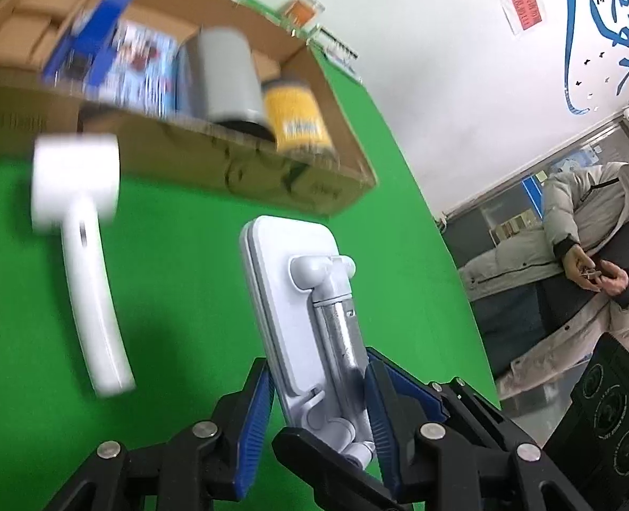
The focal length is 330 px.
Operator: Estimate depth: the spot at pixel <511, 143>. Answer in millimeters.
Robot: 1698 millimeters
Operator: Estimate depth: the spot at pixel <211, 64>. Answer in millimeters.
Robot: 242 millimeters
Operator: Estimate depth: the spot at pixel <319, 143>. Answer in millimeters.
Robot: 278 millimeters
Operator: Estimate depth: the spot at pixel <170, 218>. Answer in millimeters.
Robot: 226 millimeters
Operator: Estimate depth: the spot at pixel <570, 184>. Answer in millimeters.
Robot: 677 millimeters
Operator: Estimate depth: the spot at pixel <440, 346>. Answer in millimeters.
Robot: 457 millimeters
